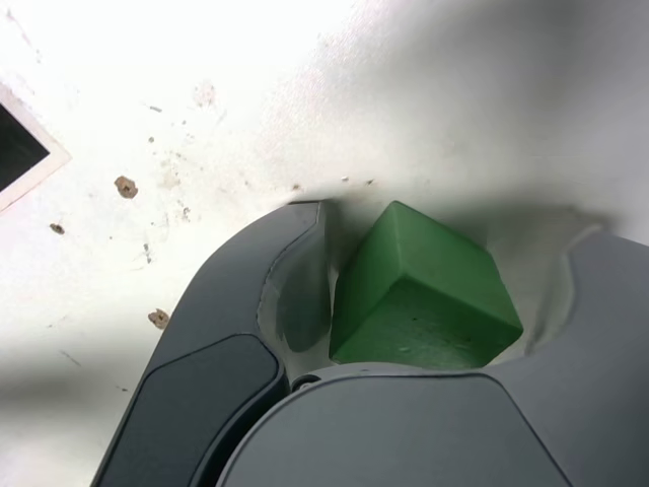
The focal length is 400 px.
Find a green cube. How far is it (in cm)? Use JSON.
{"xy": [422, 298], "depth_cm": 10.4}
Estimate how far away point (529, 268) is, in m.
0.142
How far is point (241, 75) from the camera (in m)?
0.114
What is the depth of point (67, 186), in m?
0.140
